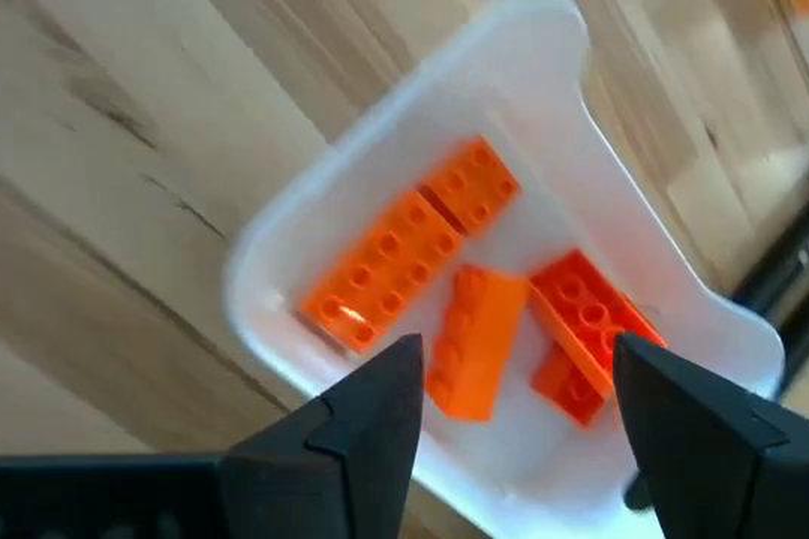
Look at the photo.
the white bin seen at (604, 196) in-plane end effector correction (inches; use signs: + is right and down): 2.0, -0.2
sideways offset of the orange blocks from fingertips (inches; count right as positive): -1.8
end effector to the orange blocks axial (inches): 3.3
